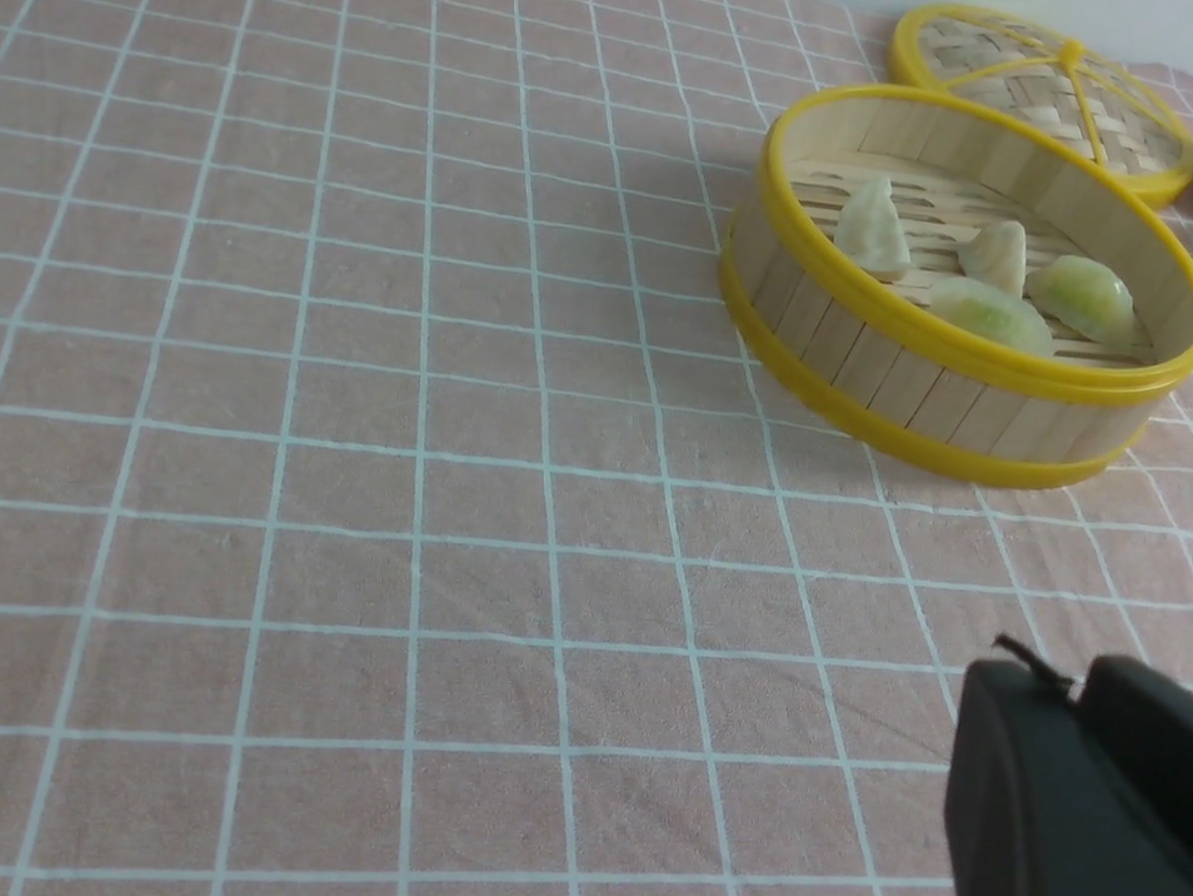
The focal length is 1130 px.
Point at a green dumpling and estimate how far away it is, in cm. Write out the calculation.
Location: (994, 315)
Edges: (931, 288), (1052, 339)
Apparent size = √((1052 - 931)² + (339 - 288)²) = 131 px
Actual size ≈ 5.8 cm
Depth = focal length × actual size / apparent size = 1130 × 5.8 / 131 = 50.0 cm
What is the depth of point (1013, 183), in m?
0.618
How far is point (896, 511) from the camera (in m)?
0.481
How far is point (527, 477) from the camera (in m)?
0.435
